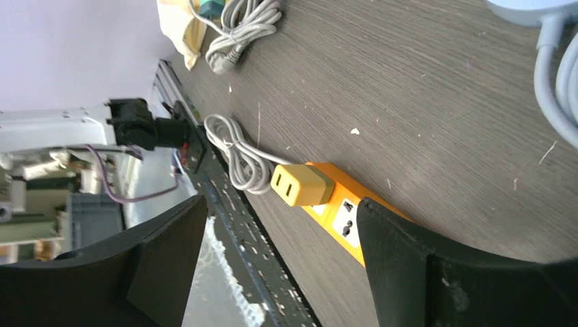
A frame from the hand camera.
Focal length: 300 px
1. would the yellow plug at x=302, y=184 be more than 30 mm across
yes
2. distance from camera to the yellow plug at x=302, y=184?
~255 mm
